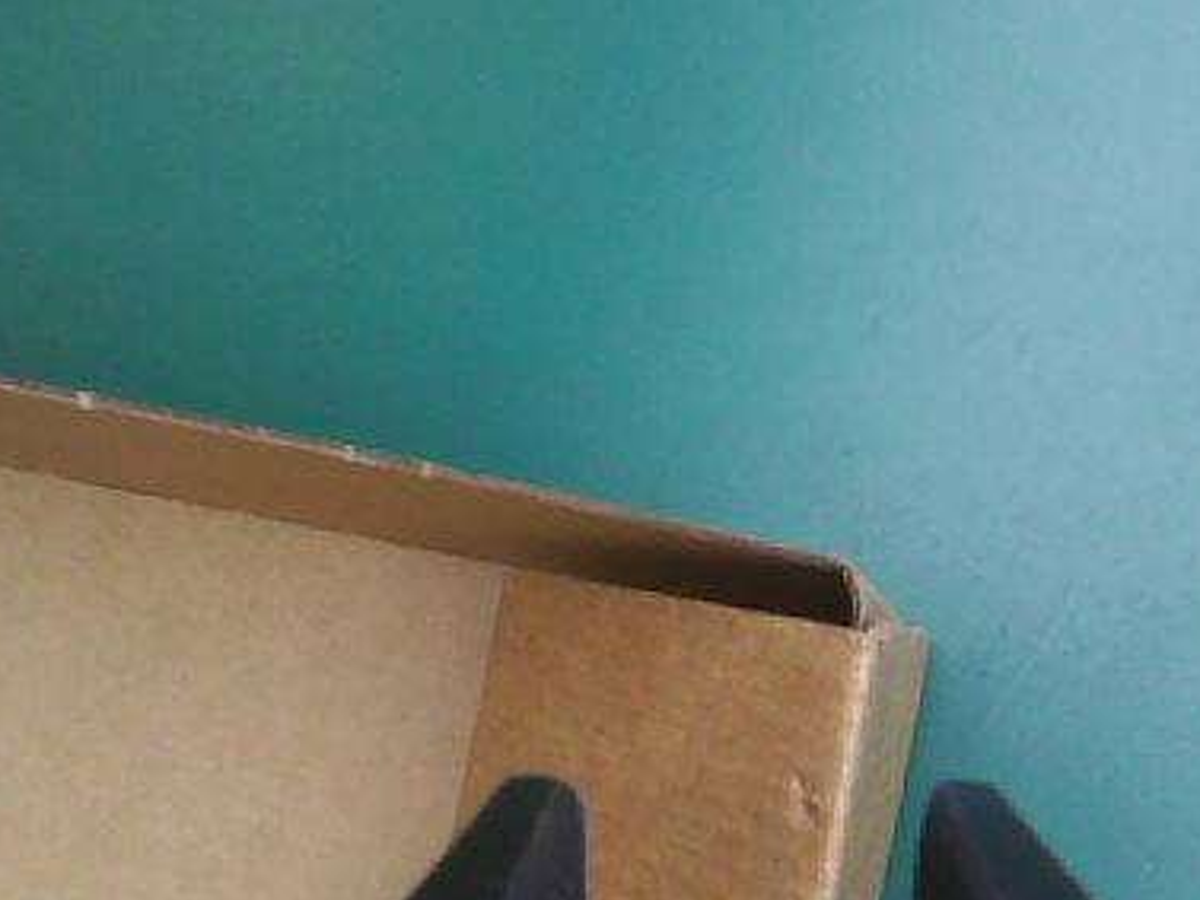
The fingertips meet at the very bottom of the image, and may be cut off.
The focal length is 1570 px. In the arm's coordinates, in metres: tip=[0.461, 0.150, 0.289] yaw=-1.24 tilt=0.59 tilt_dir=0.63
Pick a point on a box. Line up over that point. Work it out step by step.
Box: at (112, 704)
Where the gripper would land: (919, 833)
Error right in the image: about -0.179 m
Error up in the image: about 0.024 m
Image right, in the arm's axes = (cos(yaw), sin(yaw)) = (cos(-1.24), sin(-1.24)) = (0.325, -0.946)
Image up, in the arm's axes = (-sin(yaw), cos(yaw)) = (0.946, 0.325)
Move = error right * image right + error up * image up = -0.179 * (0.325, -0.946) + 0.024 * (0.946, 0.325) = (-0.035, 0.177) m
Target = tip + move = (0.461, 0.150) + (-0.035, 0.177) = (0.426, 0.327) m
Length of the move = sqrt((-0.035)^2 + 0.177^2) = 0.180 m
Lined up before moving (within 0.02 m)? 0.180 >= 0.02, so no
